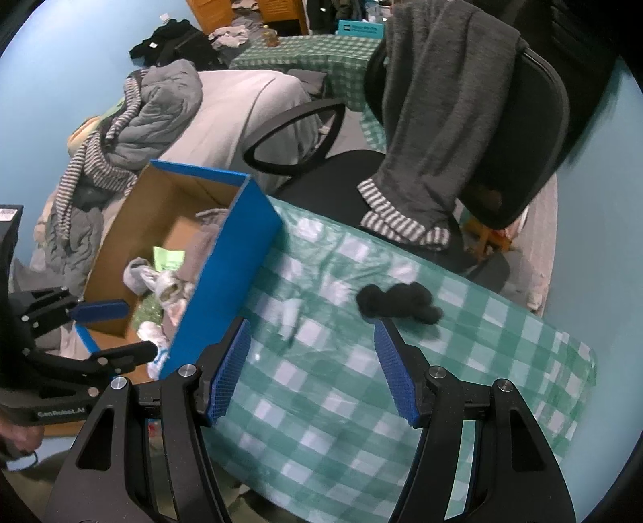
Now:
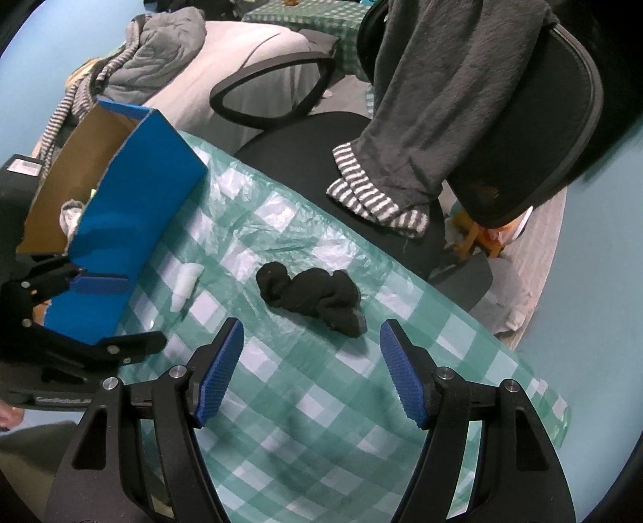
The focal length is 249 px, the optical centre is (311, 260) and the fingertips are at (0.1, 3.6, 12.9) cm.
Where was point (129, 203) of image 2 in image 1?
[233, 257]
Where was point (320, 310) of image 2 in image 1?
[412, 309]
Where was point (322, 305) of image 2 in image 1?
[413, 306]
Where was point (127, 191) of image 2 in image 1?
[232, 247]
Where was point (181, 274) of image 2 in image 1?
[287, 309]
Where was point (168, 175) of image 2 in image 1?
[259, 229]
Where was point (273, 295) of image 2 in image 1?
[373, 309]
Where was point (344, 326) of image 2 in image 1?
[429, 317]
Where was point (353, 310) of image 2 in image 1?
[431, 306]
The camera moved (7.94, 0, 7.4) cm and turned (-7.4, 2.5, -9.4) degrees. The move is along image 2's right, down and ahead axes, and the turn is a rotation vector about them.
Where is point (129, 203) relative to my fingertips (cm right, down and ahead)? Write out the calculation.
Match in image 1: (233, 257)
Lens distortion: too large to triangulate
Depth by eye ≈ 18.3 cm
Right of the camera ≈ -17.1 cm
Down from the camera ≈ -5.4 cm
Offset = (right, down, depth) - fingertips = (-17.1, -5.4, 18.3) - (0.1, 3.6, 12.9) = (-17.2, -9.0, 5.4) cm
Between the fingers? no
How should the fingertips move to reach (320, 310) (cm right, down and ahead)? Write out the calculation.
Match in image 1: (412, 309)
Lens distortion: too large to triangulate
Depth by eye ≈ 17.3 cm
Right of the camera = (x - centre x) × depth / focal length = (320 - 311) × 17.3 / 249 = 0.6 cm
Down from the camera = (y - centre y) × depth / focal length = (310 - 260) × 17.3 / 249 = 3.5 cm
Offset = (right, down, depth) - fingertips = (0.6, 3.5, 17.3) - (0.1, 3.6, 12.9) = (0.5, -0.1, 4.4) cm
Between the fingers? no
